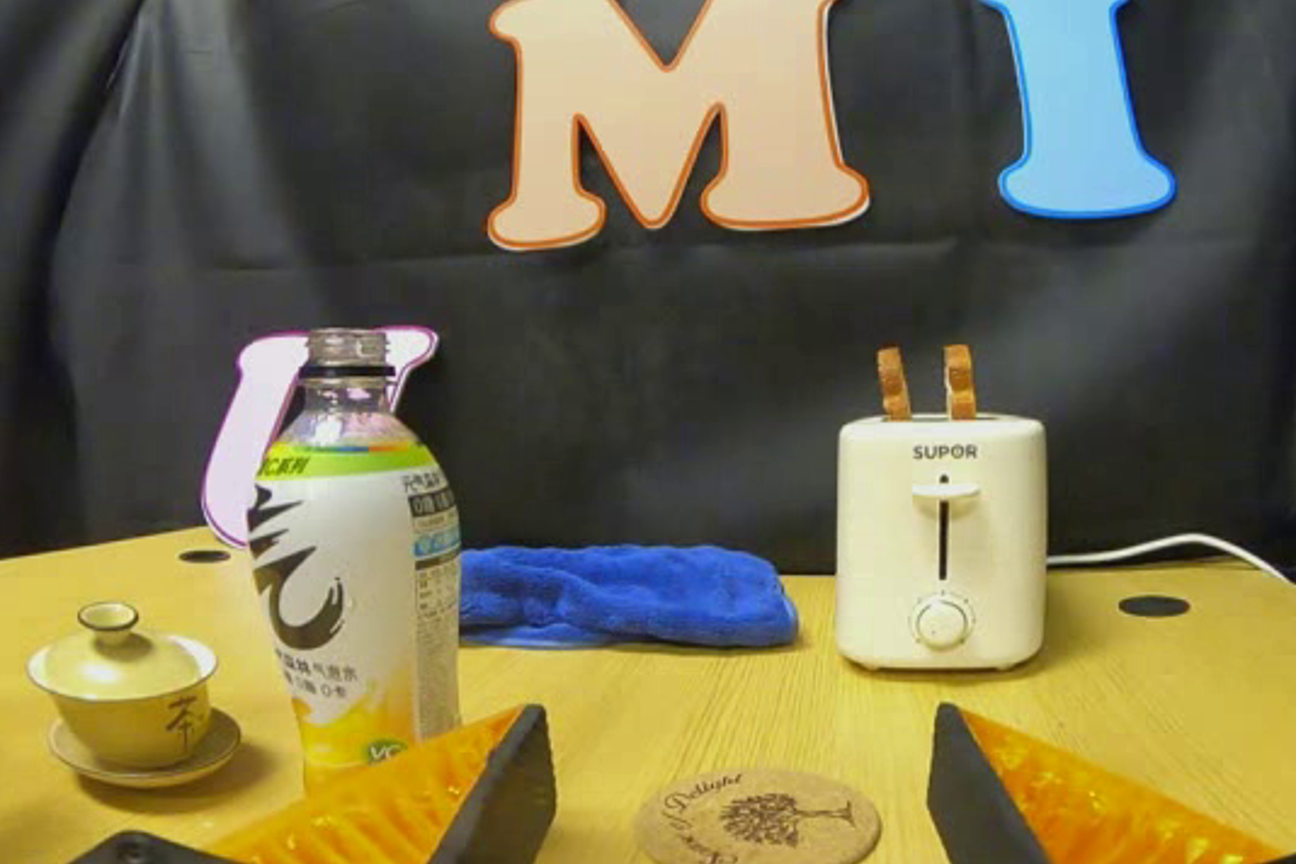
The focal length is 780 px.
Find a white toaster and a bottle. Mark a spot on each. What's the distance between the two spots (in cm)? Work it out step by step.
White toaster: at (935, 476), depth ≈ 42.1 cm
Bottle: at (353, 506), depth ≈ 17.9 cm
Offset in the image plane ≈ 20.4 cm
Depth offset = 42.1 − 17.9 = 24.2 cm
Straight-line distance = √(offset in the image plane² + depth offset²) = √(20.4² + 24.2²) = 31.7 cm
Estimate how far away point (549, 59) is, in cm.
75.9
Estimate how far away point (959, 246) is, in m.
0.672
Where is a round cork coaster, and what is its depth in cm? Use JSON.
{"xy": [741, 828], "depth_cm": 25.8}
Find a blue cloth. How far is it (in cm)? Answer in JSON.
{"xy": [556, 598], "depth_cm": 52.5}
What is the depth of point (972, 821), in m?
0.112
